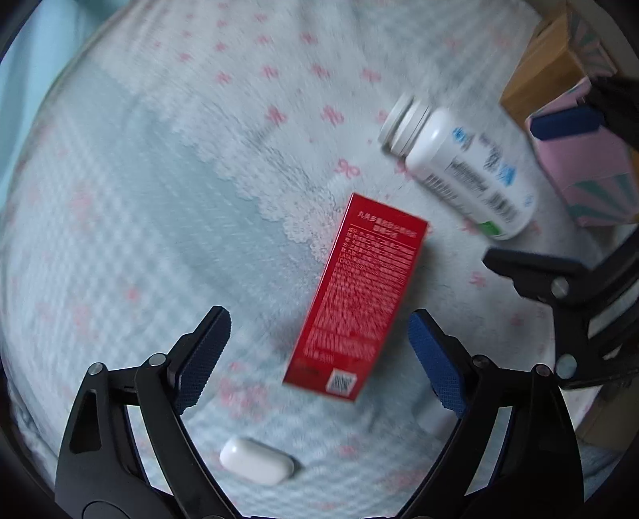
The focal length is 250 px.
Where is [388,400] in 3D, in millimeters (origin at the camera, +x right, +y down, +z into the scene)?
(49, 112, 146)

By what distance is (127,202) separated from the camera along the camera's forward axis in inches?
5.75

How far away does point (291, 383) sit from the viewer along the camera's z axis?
0.11 m

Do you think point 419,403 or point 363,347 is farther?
point 419,403

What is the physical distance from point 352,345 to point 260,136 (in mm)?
137

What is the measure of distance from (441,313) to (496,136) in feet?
0.49

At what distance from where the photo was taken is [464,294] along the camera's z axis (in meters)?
0.15

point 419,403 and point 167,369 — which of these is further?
point 419,403

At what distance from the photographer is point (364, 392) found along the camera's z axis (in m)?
0.15

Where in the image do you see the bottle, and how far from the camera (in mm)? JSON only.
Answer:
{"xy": [463, 172], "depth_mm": 113}

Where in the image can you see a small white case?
(257, 461)

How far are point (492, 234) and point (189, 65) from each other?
27.0 cm

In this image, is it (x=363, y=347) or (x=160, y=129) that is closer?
(x=363, y=347)

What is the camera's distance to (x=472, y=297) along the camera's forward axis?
0.15 metres

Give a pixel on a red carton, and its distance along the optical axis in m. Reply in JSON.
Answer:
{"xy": [355, 296], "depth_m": 0.112}

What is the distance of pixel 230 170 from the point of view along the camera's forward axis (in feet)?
0.49

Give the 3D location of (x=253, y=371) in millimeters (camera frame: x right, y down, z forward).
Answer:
(-45, 85, 146)

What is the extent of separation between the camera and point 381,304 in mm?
112

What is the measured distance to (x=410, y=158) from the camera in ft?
0.42

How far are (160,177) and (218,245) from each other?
0.07m
